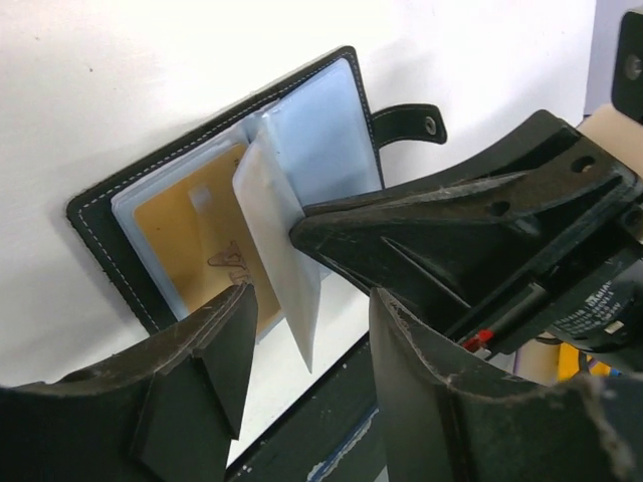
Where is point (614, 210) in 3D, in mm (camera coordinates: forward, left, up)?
(153, -104, 11)

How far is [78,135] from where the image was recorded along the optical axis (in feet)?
0.457

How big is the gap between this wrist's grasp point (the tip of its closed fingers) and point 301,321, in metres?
0.046

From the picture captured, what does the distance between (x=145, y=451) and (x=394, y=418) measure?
0.164 feet

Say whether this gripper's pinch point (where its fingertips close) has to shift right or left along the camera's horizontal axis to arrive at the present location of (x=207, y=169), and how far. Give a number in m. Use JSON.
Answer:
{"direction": "left", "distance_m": 0.041}

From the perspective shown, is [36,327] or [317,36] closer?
[36,327]

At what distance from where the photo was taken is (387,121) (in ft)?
0.806

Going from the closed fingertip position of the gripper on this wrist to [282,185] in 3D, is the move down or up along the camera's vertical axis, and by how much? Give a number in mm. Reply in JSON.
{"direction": "up", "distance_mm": 43}

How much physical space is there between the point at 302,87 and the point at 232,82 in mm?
36

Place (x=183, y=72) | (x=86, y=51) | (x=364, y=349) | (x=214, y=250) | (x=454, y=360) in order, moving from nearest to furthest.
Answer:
1. (x=454, y=360)
2. (x=86, y=51)
3. (x=183, y=72)
4. (x=214, y=250)
5. (x=364, y=349)

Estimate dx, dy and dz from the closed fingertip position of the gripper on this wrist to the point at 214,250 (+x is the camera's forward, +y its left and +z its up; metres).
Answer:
(0.033, 0.041, 0.014)

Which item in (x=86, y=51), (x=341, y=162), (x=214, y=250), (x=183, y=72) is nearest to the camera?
(x=86, y=51)

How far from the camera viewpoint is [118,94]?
0.146 meters

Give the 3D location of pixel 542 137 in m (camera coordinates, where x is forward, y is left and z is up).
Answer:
(0.176, -0.090, 0.042)

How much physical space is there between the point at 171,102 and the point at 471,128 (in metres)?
0.260

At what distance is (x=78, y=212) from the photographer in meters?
0.143

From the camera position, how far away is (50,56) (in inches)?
5.10

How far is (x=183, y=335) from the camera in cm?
9.6

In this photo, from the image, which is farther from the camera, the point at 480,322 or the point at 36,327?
the point at 480,322

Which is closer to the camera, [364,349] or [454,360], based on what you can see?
[454,360]

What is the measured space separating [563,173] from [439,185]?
0.046m

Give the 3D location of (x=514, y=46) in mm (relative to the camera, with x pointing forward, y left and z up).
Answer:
(380, -169, 170)

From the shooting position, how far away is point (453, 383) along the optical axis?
6.7 centimetres

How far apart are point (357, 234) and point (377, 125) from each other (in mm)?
97

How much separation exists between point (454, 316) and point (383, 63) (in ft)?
0.487

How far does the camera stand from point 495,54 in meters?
0.354

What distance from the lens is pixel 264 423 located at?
0.781ft
